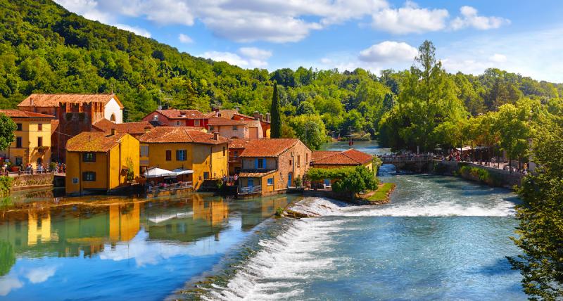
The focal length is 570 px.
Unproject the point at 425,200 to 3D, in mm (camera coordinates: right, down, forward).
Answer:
(13708, 4726, 53938)

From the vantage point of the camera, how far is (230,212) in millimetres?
46750

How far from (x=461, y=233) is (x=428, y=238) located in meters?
2.84

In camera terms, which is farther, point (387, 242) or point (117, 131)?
point (117, 131)

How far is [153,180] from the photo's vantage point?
58.8m

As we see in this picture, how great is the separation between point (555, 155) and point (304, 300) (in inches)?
561

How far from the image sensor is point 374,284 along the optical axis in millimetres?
28250

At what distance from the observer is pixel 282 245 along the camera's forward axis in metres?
35.8

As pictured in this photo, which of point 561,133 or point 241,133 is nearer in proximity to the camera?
point 561,133

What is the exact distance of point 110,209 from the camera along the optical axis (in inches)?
1886

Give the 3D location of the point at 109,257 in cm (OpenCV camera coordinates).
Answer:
(-995, 617, 3275)

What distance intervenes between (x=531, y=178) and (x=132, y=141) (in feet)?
135

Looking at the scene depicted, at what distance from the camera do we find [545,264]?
19.7 meters

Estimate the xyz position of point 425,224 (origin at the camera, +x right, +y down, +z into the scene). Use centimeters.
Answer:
(1089, 562, 4284)

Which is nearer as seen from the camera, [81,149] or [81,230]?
[81,230]

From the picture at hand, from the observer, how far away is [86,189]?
57.6 metres

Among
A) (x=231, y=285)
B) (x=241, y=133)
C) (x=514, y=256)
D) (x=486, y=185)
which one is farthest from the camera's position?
(x=241, y=133)

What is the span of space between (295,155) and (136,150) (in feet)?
55.5

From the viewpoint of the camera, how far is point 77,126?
236ft

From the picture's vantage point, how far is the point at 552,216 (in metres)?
20.7

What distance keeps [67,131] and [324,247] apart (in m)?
47.8

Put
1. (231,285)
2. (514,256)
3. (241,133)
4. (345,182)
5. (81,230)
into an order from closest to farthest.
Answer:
(231,285) < (514,256) < (81,230) < (345,182) < (241,133)

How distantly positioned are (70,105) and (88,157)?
17.7 m
